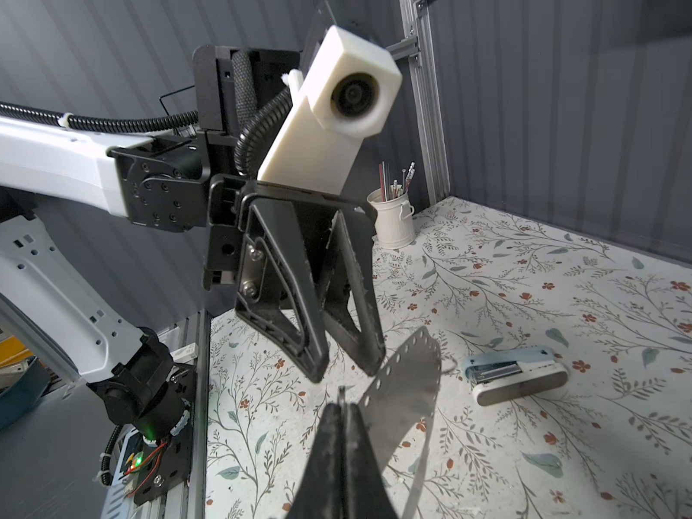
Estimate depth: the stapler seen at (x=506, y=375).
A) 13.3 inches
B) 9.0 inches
A
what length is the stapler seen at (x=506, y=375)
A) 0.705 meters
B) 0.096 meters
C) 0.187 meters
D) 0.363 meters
B
